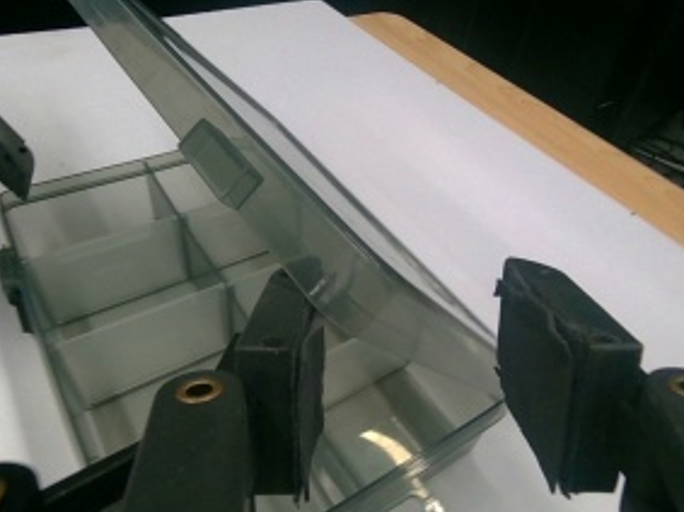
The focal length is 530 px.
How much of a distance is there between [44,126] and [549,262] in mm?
329

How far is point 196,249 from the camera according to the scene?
233 millimetres

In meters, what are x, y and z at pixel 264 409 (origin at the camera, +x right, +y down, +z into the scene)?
(-0.010, 0.021, 0.072)

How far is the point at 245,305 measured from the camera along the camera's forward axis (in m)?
0.221

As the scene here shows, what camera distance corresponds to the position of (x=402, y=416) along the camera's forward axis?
21.9 centimetres

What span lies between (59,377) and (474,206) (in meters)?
0.245

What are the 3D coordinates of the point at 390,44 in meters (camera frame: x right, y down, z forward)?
(0.050, -0.217, 0.541)

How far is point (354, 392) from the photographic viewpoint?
0.731 feet

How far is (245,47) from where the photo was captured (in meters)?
0.464

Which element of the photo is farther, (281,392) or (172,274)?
(172,274)

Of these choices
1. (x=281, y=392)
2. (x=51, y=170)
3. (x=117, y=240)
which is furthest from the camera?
(x=51, y=170)

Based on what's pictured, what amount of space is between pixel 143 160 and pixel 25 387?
116 mm

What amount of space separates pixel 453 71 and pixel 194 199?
1.077 feet

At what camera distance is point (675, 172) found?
1640mm

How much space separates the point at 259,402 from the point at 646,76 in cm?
158.8

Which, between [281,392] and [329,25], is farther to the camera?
[329,25]

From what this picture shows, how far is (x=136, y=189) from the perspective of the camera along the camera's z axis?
27.2 cm

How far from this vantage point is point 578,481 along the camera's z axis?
0.072 metres

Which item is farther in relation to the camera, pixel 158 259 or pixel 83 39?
pixel 83 39

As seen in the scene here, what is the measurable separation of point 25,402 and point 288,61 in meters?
0.338

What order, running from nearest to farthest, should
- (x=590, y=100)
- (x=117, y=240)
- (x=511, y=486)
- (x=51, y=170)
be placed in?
(x=511, y=486), (x=117, y=240), (x=51, y=170), (x=590, y=100)

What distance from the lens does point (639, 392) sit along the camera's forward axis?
6.6cm

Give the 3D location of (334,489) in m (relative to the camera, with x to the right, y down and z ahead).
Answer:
(-0.003, 0.088, 0.195)
